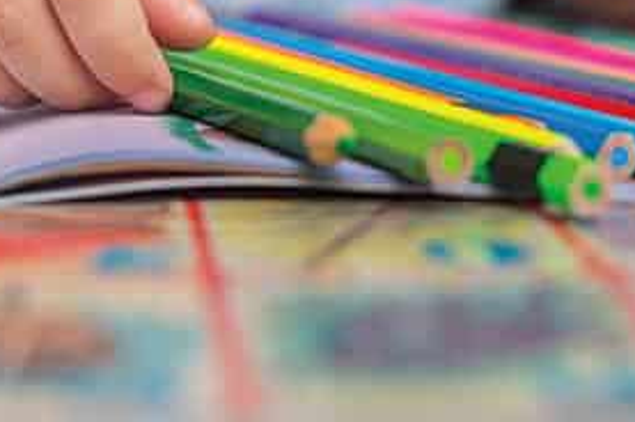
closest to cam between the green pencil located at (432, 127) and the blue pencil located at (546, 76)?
green pencil
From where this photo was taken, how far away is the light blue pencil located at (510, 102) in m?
0.527
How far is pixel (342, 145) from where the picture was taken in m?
0.489
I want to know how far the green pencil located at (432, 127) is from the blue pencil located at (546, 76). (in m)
0.084
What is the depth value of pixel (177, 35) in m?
0.534
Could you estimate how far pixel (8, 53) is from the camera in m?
0.537
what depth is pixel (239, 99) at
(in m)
0.514
